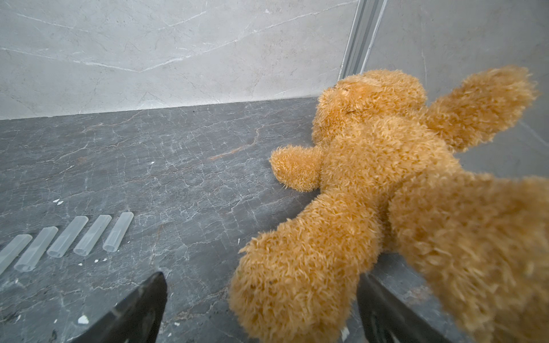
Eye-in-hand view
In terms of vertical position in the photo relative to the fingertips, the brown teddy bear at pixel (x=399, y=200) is further up.
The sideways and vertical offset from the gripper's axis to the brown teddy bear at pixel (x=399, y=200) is 9.4cm right and 1.1cm up.
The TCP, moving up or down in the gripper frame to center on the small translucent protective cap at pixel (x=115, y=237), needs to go 5.1cm down.
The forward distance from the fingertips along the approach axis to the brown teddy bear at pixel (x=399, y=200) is 5.0cm.
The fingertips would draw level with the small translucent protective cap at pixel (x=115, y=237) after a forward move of 7.8cm.
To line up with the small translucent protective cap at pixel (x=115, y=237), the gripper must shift left.
